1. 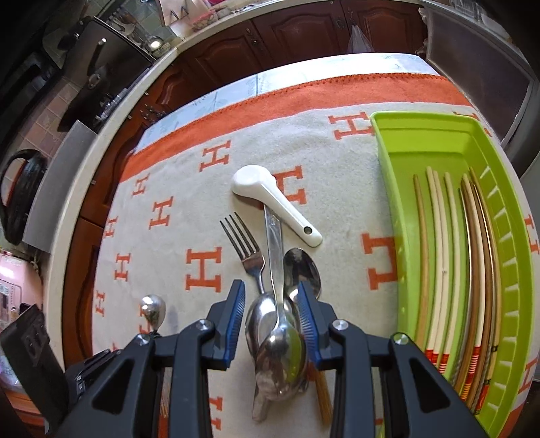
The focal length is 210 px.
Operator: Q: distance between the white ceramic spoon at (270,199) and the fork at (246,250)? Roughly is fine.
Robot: 5 centimeters.
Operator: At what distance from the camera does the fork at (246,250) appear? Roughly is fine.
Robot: 19 centimeters.
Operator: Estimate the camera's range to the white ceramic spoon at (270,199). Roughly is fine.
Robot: 18 centimeters.
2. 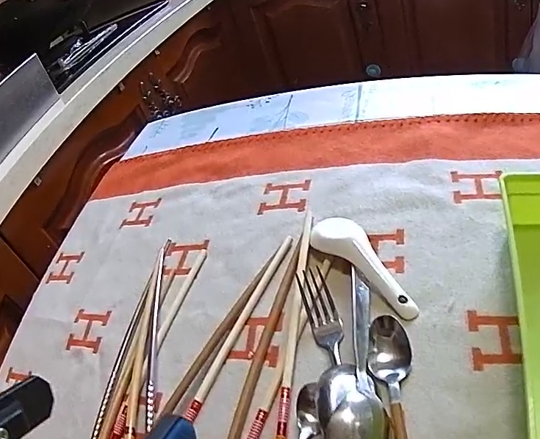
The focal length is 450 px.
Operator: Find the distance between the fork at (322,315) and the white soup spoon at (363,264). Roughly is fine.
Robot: 5 centimeters.
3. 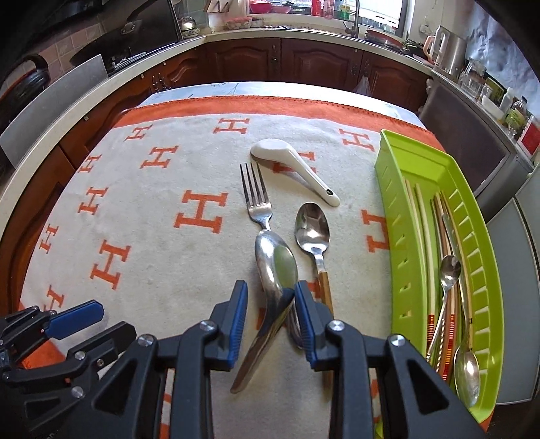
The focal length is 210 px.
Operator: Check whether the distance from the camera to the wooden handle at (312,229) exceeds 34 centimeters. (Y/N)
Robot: N.
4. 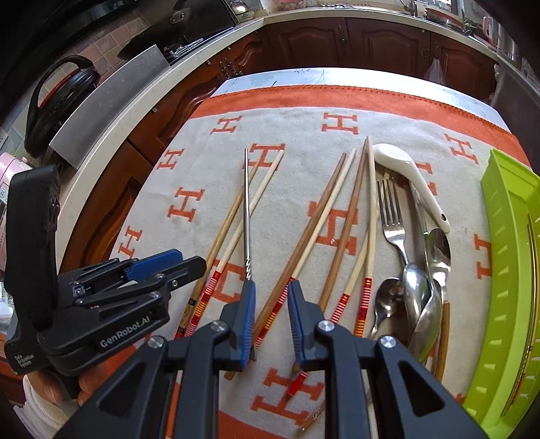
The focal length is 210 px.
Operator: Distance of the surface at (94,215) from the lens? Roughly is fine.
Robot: 29 centimeters.
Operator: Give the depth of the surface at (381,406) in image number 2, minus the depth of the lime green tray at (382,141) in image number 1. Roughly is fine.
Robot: 11 centimeters.
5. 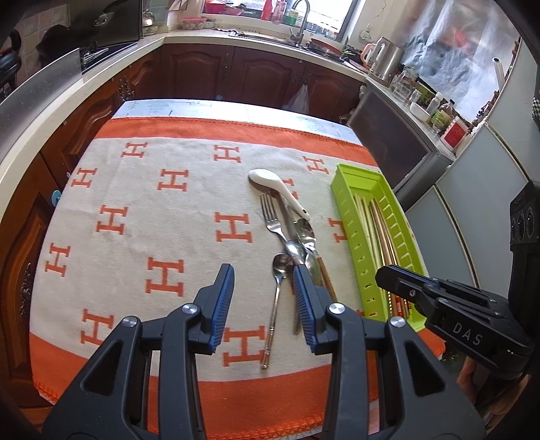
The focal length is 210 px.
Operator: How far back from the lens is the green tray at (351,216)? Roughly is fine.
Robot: 30 centimeters.
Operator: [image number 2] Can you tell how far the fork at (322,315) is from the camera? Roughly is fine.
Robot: 31 centimeters.
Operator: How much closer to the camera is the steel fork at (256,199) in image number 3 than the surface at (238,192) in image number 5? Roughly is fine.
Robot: 12 centimeters.
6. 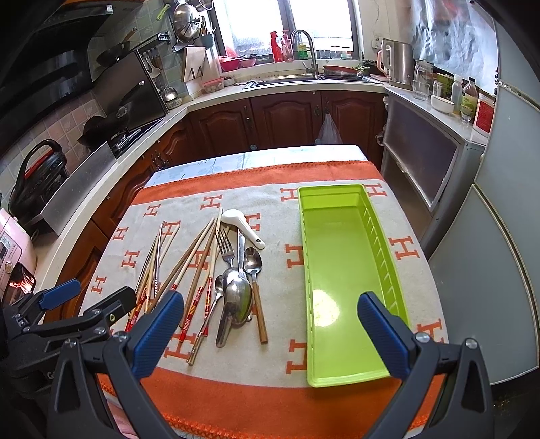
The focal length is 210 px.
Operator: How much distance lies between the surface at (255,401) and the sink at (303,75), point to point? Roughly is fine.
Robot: 163 centimeters.
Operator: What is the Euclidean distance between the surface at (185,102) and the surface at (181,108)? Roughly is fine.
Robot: 16 centimeters.
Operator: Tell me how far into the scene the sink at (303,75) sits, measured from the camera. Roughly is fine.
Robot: 112 centimeters.
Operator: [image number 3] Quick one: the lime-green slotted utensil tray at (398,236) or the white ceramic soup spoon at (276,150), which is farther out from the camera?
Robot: The white ceramic soup spoon.
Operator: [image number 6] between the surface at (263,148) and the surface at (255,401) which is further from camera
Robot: The surface at (263,148).
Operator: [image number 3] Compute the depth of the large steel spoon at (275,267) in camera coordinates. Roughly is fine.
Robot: 13 centimeters.
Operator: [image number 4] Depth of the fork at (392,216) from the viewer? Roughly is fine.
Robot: 16 centimeters.
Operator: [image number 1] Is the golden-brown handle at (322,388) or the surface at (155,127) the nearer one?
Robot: The golden-brown handle at (322,388).
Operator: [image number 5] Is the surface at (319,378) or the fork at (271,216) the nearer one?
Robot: The surface at (319,378).
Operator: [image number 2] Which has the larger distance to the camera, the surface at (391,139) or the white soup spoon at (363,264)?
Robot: The surface at (391,139).
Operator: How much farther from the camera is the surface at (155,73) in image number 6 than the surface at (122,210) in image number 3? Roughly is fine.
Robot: 63 centimeters.
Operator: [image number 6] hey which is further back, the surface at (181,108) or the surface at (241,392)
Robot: The surface at (181,108).
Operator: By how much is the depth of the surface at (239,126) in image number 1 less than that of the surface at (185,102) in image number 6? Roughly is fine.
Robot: 77 centimeters.
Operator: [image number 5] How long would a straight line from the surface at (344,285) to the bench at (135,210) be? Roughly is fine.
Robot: 31 centimeters.
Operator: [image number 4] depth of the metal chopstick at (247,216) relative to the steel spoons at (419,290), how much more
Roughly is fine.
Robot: 9 centimeters.
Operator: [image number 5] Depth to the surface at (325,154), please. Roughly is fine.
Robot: 43 centimeters.
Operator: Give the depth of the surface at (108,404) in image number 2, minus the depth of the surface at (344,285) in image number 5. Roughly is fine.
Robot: 6 centimeters.
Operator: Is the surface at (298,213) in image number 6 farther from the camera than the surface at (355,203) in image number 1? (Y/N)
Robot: Y.
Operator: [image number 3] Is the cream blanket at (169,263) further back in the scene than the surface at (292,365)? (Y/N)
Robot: Y.
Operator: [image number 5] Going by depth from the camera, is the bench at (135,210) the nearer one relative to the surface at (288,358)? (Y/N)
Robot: N.
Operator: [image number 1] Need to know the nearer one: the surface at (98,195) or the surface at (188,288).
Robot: The surface at (188,288).
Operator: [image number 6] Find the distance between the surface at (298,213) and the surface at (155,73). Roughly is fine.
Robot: 127 centimeters.
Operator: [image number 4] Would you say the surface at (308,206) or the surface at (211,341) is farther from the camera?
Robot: The surface at (308,206).
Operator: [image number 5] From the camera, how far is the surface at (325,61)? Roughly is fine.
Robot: 83 centimeters.
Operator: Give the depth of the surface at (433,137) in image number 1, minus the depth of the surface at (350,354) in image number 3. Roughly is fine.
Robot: 7 centimeters.
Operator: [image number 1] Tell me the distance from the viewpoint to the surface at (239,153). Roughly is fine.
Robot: 24 centimeters.
